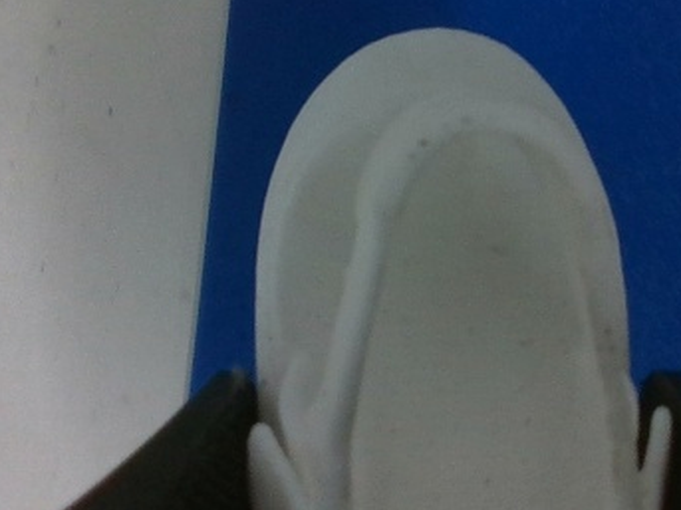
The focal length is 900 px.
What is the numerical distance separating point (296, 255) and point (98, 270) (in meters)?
0.06

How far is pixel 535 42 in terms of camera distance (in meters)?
0.14

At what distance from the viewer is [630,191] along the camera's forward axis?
147mm

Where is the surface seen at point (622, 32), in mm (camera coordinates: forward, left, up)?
(141, -45, 36)

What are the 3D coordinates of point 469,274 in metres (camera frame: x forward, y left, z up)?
(0.118, -0.017, -0.003)

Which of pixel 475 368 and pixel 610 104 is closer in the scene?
pixel 475 368

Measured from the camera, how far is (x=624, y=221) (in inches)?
5.87

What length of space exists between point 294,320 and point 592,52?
65 mm

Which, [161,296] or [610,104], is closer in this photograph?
[610,104]

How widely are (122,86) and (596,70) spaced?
84 millimetres

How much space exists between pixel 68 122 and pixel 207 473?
9.2 centimetres

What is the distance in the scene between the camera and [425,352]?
0.12m

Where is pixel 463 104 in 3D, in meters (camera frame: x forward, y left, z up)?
(0.126, -0.017, 0.021)

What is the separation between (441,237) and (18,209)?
0.10 metres

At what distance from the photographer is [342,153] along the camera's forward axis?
0.13m

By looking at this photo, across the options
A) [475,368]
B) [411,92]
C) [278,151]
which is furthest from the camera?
[278,151]

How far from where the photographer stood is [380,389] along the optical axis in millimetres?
116

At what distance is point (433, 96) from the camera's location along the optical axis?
0.439 ft

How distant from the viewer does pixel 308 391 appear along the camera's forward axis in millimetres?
120

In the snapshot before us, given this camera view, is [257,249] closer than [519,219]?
No

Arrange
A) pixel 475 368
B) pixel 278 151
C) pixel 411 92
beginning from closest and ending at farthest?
pixel 475 368
pixel 411 92
pixel 278 151

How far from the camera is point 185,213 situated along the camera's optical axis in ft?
0.55

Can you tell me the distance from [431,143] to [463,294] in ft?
0.07
